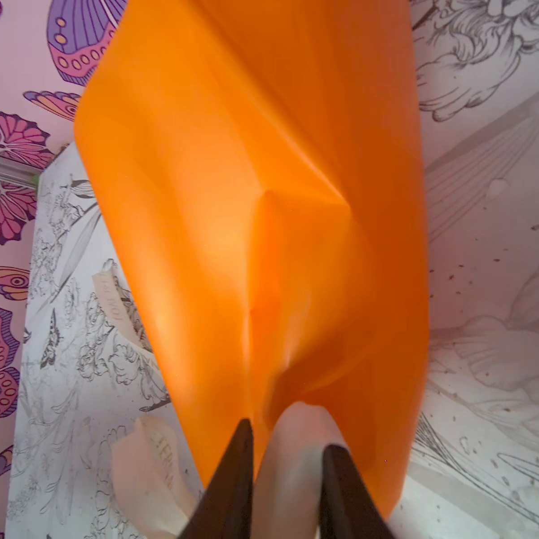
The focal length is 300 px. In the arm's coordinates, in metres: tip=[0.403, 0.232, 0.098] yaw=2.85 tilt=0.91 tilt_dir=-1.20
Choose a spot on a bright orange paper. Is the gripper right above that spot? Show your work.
Bright orange paper: pixel (247, 120)
Spot straight below the gripper: (279, 435)
Offset right in the image ≈ 0.005 m (measured in the arm's xy plane; from this camera angle, the point appears left of the landing spot)
Offset up in the image ≈ 0.089 m
Image right, in the arm's axes = (cos(yaw), sin(yaw)) = (cos(2.85), sin(2.85)) = (-0.958, 0.287)
Image up, in the arm's axes = (-sin(yaw), cos(yaw)) = (-0.287, -0.958)
Move = offset right × image right + offset up × image up = 0.005 × (-0.958, 0.287) + 0.089 × (-0.287, -0.958) = (-0.030, -0.084) m
New position = tip + move = (0.403, 0.232) + (-0.030, -0.084) = (0.373, 0.148) m
Distance to move = √((-0.030)² + (-0.084)²) = 0.089 m
Lined up (within 0.02 m)? 0.089 ≥ 0.02, so no
